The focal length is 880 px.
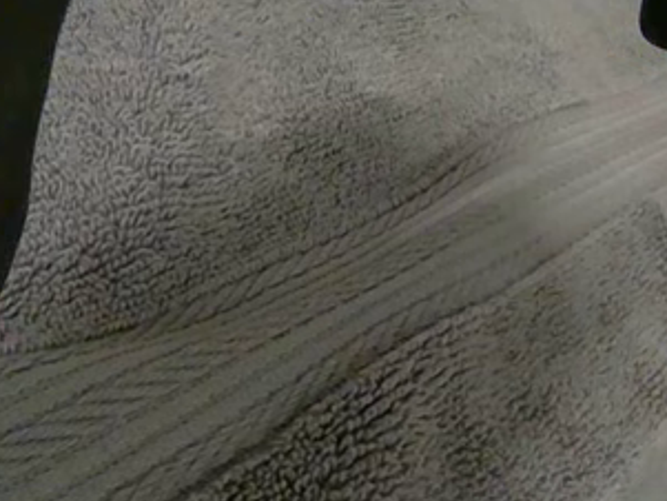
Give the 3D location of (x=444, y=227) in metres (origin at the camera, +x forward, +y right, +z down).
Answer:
(0.212, 0.027, -0.006)

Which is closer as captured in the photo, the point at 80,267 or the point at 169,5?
the point at 80,267

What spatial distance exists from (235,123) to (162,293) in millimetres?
55

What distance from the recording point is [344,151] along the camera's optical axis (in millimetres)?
215

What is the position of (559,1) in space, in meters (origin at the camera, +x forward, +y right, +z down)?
(0.321, 0.085, -0.093)

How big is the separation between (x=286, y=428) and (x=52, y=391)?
4.0 centimetres

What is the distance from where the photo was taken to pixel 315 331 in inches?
6.86

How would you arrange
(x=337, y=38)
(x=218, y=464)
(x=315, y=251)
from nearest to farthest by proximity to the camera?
(x=218, y=464) < (x=315, y=251) < (x=337, y=38)

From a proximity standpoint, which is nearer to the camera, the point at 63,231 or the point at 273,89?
the point at 63,231

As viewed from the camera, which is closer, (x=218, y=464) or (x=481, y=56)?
(x=218, y=464)

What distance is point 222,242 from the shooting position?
18.0 cm

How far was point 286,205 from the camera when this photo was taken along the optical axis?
0.639 feet

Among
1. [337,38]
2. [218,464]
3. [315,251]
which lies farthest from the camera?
[337,38]

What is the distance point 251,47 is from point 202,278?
7.6cm

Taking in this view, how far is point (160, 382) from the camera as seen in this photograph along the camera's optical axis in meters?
0.153

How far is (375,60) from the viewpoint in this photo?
24.5 centimetres

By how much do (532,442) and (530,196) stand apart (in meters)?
0.078

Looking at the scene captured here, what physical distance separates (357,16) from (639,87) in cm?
11.5

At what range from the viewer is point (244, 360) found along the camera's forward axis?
0.163 m

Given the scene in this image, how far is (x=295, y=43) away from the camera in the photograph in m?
0.233

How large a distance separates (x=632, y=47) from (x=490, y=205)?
13.8 cm

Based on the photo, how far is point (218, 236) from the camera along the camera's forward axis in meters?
0.181

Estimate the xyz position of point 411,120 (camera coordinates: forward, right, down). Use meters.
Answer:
(0.234, 0.021, -0.035)
